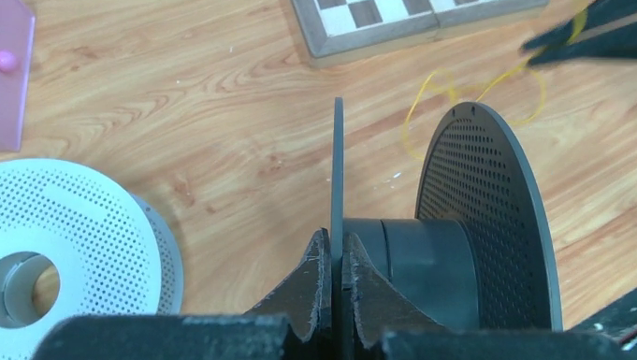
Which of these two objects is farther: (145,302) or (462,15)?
(462,15)

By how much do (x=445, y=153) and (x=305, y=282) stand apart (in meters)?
0.131

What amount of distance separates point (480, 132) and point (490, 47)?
1.125ft

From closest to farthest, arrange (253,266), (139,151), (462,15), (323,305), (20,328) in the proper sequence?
(323,305)
(20,328)
(253,266)
(139,151)
(462,15)

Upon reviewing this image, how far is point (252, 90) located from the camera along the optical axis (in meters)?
0.426

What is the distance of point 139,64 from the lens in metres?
0.426

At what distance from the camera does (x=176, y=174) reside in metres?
0.397

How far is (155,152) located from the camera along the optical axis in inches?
15.81

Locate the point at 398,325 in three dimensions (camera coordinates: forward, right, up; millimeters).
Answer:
(70, 14, -26)

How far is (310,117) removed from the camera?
421 mm

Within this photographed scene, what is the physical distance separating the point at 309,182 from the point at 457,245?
0.239 m

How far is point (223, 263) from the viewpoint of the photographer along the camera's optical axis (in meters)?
0.376

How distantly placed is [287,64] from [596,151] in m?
0.352

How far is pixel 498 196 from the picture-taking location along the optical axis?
0.502ft

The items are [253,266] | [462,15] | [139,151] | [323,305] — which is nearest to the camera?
[323,305]

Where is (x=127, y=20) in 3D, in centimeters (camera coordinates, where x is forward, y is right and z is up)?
(44.0, -20.0, 16.8)

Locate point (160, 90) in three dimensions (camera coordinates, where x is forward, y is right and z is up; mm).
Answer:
(420, -159, 90)

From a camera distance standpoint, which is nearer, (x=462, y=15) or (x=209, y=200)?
(x=209, y=200)

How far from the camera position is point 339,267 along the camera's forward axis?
110 millimetres

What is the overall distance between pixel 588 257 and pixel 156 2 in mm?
529

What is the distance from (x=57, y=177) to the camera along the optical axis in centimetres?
32.4

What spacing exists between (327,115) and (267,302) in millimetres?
350
